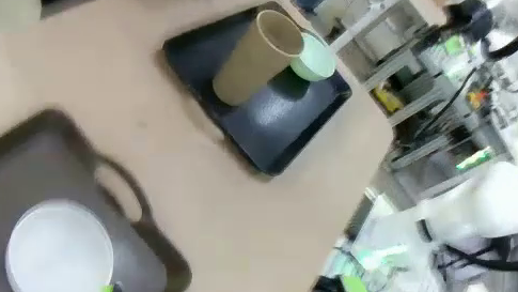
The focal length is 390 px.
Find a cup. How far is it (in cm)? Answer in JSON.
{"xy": [268, 47], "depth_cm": 51.8}
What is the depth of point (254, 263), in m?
0.558
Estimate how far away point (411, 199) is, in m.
2.582
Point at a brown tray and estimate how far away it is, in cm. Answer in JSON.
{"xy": [45, 159], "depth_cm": 43.0}
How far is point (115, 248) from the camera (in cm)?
44.4
